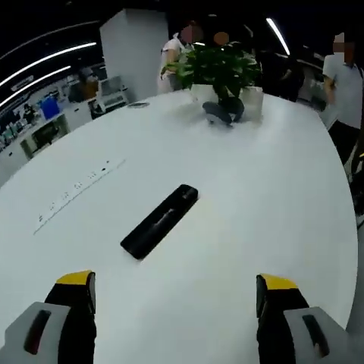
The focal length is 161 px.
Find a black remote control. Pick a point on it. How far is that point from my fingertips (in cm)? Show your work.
Where the fingertips would meet: pixel (174, 255), depth ≈ 12.4 cm
Black remote control: pixel (158, 220), depth ≈ 24.3 cm
Ahead = object depth - fingertip depth = 24.3 - 12.4 = 11.9 cm
Right of the fingertips ≈ -2.6 cm
Down from the fingertips ≈ -0.9 cm
Straight-line distance = √(ahead² + right² + down²) = √(11.9² + (-2.6)² + (-0.9)²) = 12.2 cm
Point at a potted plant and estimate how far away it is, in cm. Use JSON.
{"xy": [215, 68], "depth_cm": 42.5}
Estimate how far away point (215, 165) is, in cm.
34.6
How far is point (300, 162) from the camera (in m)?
0.338
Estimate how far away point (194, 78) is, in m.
0.493
